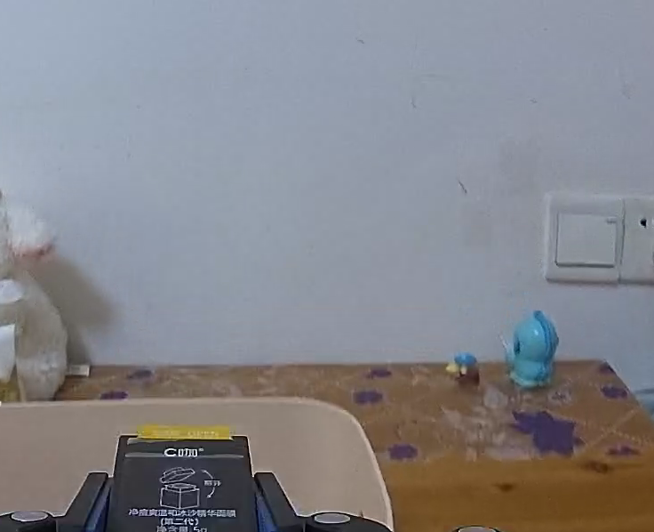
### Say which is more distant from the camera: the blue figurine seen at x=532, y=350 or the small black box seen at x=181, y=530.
blue figurine

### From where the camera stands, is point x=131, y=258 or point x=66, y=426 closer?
point x=66, y=426

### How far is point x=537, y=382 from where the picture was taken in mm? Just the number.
627

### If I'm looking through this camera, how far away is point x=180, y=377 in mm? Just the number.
667

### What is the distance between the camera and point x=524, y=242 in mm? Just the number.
662

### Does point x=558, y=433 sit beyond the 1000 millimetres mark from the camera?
No

